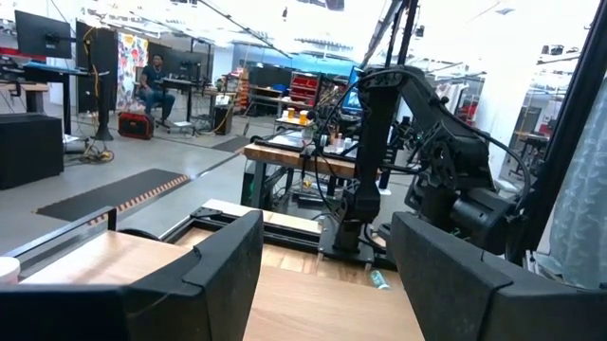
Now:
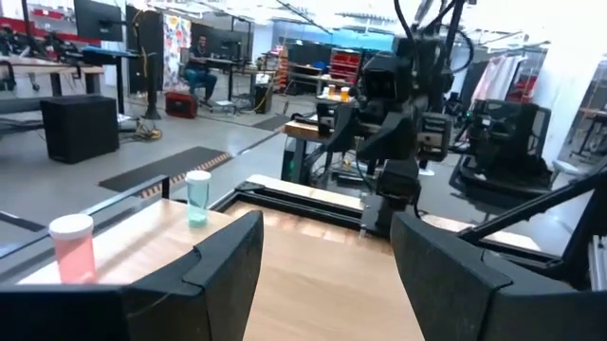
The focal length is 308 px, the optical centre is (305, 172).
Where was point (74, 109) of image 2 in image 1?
[12, 129]
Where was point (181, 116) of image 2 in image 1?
[136, 136]
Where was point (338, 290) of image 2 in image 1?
[290, 320]
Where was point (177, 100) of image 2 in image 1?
[132, 121]
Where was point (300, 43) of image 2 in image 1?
[260, 65]
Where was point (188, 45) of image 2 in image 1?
[144, 65]
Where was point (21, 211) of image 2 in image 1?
out of view
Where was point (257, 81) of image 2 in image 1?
[217, 103]
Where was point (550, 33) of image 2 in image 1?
[487, 63]
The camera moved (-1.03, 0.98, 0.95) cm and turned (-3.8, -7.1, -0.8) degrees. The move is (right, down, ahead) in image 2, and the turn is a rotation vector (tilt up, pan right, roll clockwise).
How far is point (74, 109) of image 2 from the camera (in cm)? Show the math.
In image 1: (12, 129)
Lens distortion: small
Corrected for the turn = (12, 129) rotated by (3.8, 7.1, 0.8) degrees = (75, 110)
Shift in x = 75 − 74 = 1 px, too small to triangulate
Estimated depth ≈ 276.0 cm
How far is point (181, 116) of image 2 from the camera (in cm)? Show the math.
In image 1: (136, 136)
Lens distortion: small
Corrected for the turn = (136, 136) rotated by (3.8, 7.1, 0.8) degrees = (182, 116)
Shift in x = 182 − 181 = 1 px, too small to triangulate
Estimated depth ≈ 504.5 cm
